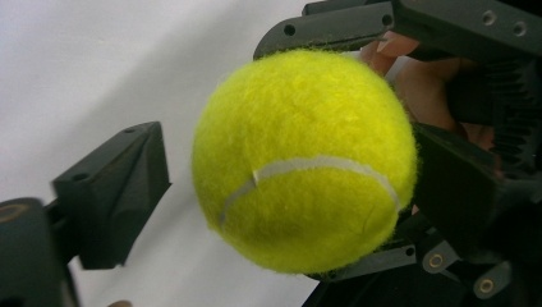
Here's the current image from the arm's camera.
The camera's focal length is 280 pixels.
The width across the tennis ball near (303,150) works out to 2.1 inches.
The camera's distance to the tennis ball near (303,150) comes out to 2.1 inches.
